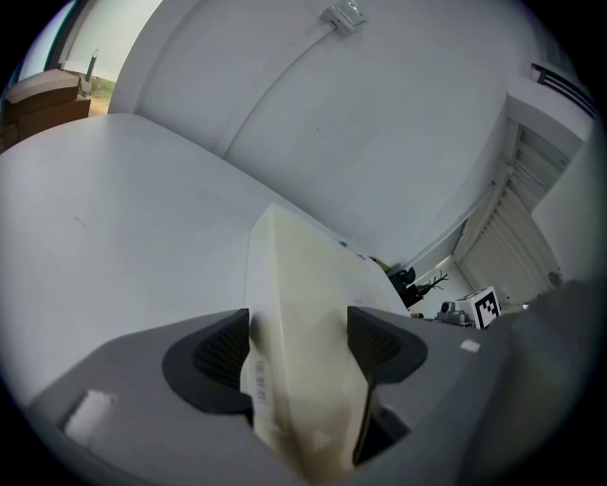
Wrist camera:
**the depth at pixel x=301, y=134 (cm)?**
34.0 cm

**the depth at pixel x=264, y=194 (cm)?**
33.6 cm

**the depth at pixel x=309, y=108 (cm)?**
29.3 cm

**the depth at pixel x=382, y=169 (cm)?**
48.2 cm

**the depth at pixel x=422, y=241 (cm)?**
112.8 cm

